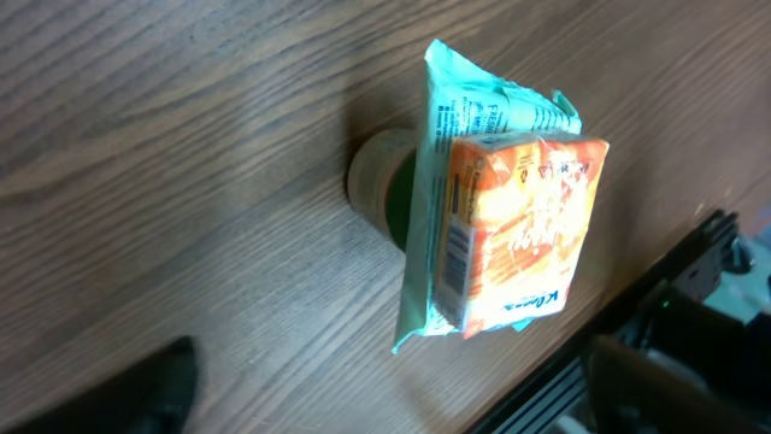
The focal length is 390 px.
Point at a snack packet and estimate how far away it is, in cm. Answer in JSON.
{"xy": [523, 175], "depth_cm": 13.0}
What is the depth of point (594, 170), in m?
0.140
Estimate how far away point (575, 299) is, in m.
0.384
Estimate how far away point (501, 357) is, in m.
0.364
